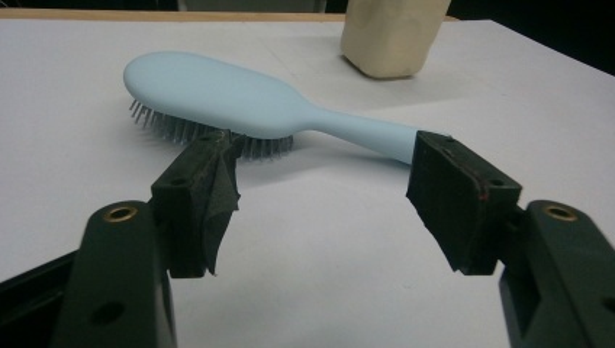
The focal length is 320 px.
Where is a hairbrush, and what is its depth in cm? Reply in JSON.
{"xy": [247, 102], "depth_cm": 19.9}
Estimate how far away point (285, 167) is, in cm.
21.9
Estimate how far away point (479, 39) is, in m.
0.529
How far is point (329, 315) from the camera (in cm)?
14.7
